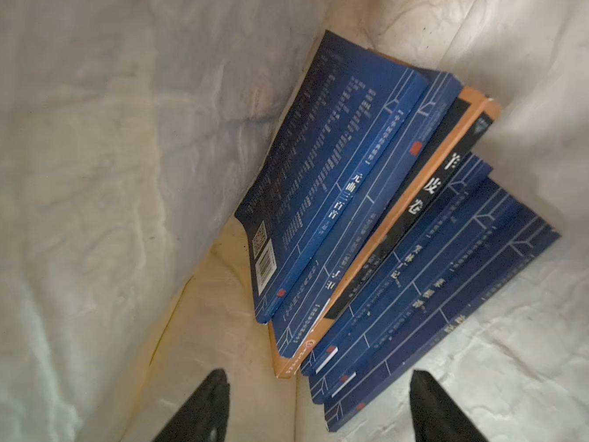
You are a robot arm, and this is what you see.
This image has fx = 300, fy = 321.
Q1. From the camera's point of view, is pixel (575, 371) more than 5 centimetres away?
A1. Yes

